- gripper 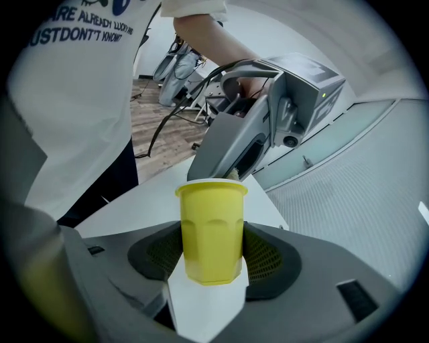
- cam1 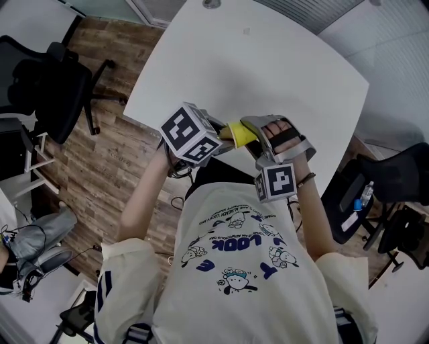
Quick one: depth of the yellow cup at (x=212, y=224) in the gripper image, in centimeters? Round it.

Around 7 cm.

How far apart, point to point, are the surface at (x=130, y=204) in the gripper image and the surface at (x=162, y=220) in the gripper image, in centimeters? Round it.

Approximately 7 cm.

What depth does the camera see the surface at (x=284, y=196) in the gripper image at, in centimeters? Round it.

Maybe 79 cm.

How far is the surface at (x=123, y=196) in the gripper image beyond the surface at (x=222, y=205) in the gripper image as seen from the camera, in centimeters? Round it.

Roughly 7 cm.

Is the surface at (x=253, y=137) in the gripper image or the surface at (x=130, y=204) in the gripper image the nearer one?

The surface at (x=253, y=137) in the gripper image is closer.

